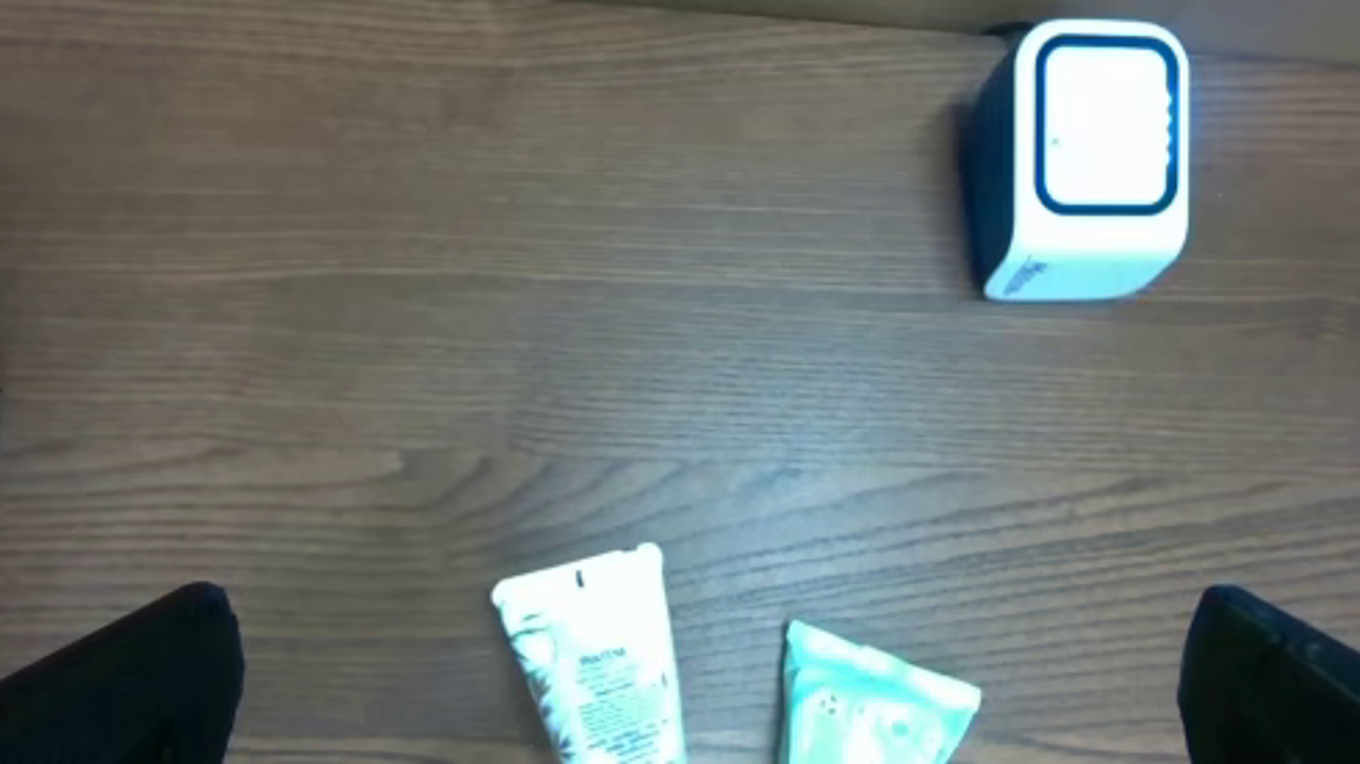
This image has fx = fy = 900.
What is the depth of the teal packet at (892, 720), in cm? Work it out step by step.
Real size ~ 8.1 cm
Endpoints: (788, 716), (968, 724)
Size in the image = sqrt((968 - 788)**2 + (724 - 716)**2) = 180 px
Distance from the camera = focal length * real size / size in the image = 900 * 8.1 / 180 = 40.5 cm
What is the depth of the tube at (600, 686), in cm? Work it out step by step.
Real size ~ 6.0 cm
Endpoints: (533, 696), (675, 677)
Size in the image = sqrt((675 - 533)**2 + (696 - 677)**2) = 143 px
Distance from the camera = focal length * real size / size in the image = 900 * 6.0 / 143 = 37.8 cm
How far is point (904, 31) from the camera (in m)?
0.524
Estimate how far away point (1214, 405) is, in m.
0.477
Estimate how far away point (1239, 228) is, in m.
0.512
